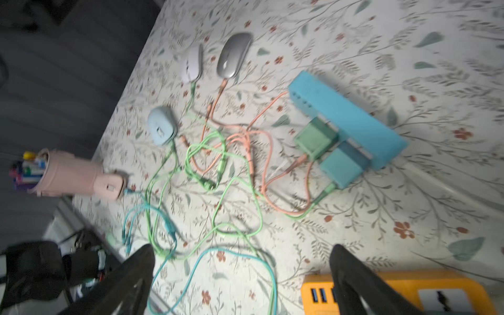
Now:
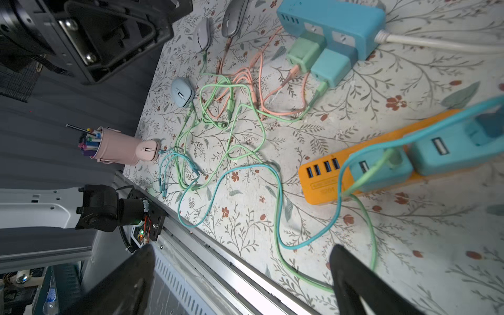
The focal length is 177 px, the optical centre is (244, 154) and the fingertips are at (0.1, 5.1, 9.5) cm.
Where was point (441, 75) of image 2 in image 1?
[449, 216]
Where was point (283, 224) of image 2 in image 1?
out of view
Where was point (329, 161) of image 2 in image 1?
[335, 288]
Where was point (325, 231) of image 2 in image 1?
out of view
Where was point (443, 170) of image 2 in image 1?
out of view
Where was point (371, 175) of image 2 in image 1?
out of view
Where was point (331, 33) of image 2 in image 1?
[347, 137]
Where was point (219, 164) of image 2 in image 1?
[202, 233]
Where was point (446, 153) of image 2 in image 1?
out of view
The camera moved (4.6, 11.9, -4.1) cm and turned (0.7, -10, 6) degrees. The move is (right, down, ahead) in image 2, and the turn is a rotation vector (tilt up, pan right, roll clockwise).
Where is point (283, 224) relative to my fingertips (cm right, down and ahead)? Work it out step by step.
Same point in image 1: out of view, so can't triangulate
Estimated depth ≈ 25.6 cm
Right of the camera ≈ 5.7 cm
Down from the camera ≈ 9.4 cm
From the fingertips = (right, down, depth) - fingertips = (5.7, 9.4, 25.6) - (0.1, 5.1, 9.5) = (5.6, 4.3, 16.1) cm
Between the fingers? no
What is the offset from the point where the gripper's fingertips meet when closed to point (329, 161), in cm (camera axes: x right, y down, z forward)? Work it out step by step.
Same point in image 1: (335, 288)
Lens distortion: small
Corrected for the turn = (335, 288) rotated by (-0.7, 10, -6) degrees = (396, 295)
Disparity in y = 295 - 161 = 134 px
Pixels from centre = 295 - 154 = 141 px
Depth = (focal length * move down - pixels from centre * move ahead) / disparity = (177 * 11.9 - 141 * (-4.1)) / 134 = (2106.3 - (-578.1)) / 134 = 2684.4 / 134 = 20.0 cm
Right of the camera = (x - centre x) * depth / focal length = (329 - 244) * 20.0 / 177 = 9.6 cm
Down from the camera = (y - centre y) * depth / focal length = (161 - 154) * 20.0 / 177 = 0.8 cm
From the fingertips = (right, down, depth) - fingertips = (9.6, 0.8, 20.0) - (0.1, 5.1, 9.5) = (9.5, -4.3, 10.5) cm
Between the fingers? no
